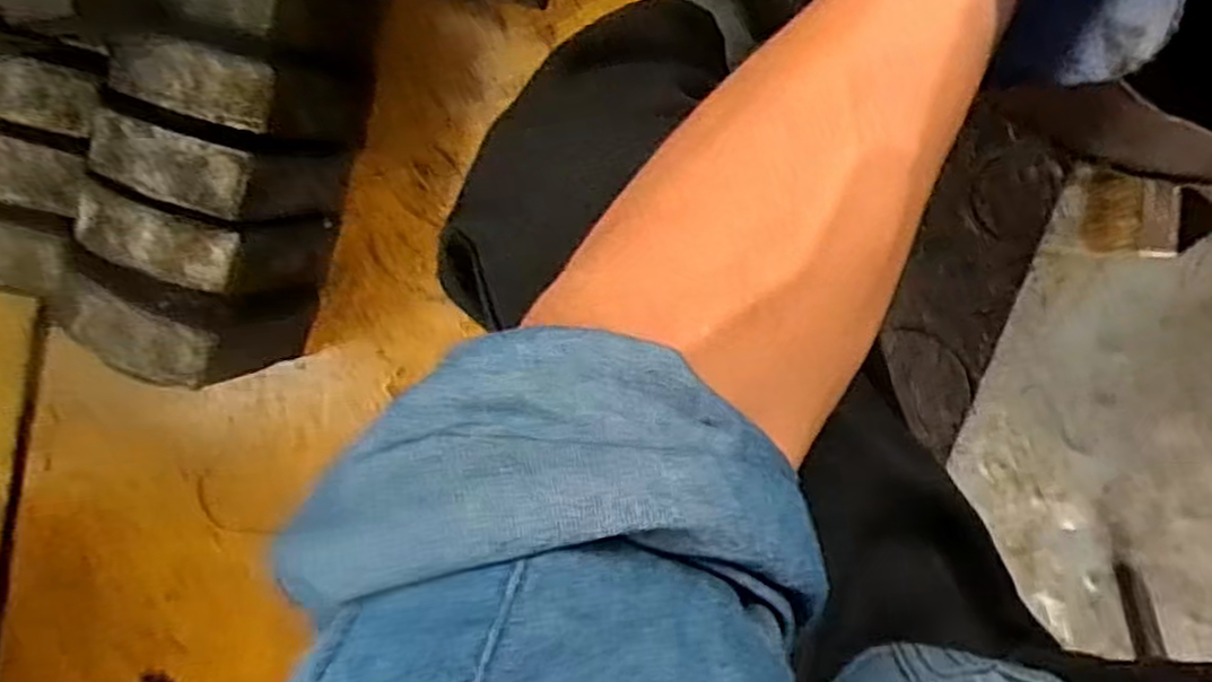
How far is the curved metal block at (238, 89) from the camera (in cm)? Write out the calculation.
Endpoints: (109, 61), (362, 118)
Physical size ≈ 24.6 cm
Apparent size = √((362 - 109)² + (118 - 61)²) = 259 px
Focal length ≈ 840 px
Depth = focal length · physical size / apparent size = 840 · 24.6 / 259 = 79.8 cm
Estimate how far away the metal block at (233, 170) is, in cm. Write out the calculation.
Endpoints: (89, 150), (343, 198)
Physical size ≈ 25.0 cm
Apparent size = √((343 - 89)² + (198 - 150)²) = 258 px
Depth = focal length · physical size / apparent size = 840 · 25.0 / 258 = 81.4 cm
